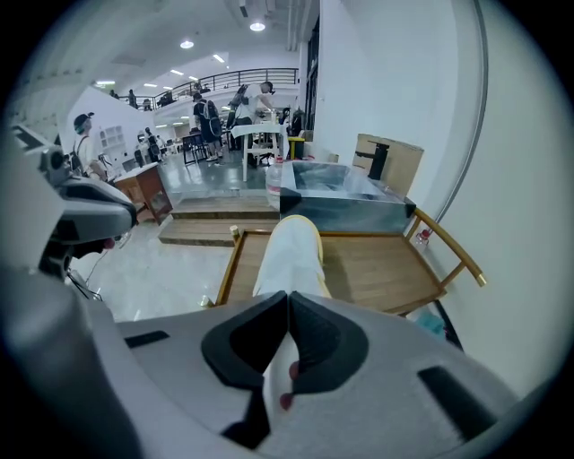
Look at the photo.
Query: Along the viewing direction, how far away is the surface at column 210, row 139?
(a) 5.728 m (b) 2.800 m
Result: (b) 2.800 m
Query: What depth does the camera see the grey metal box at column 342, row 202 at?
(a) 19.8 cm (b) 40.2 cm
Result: (b) 40.2 cm
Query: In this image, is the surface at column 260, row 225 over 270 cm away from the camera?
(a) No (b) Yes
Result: (a) No
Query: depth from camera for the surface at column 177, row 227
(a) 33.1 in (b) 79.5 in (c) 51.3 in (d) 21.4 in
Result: (c) 51.3 in
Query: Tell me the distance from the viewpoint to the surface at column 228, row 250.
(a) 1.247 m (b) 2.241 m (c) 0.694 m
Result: (a) 1.247 m
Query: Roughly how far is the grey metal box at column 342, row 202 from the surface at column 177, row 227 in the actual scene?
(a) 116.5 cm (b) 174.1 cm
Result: (b) 174.1 cm
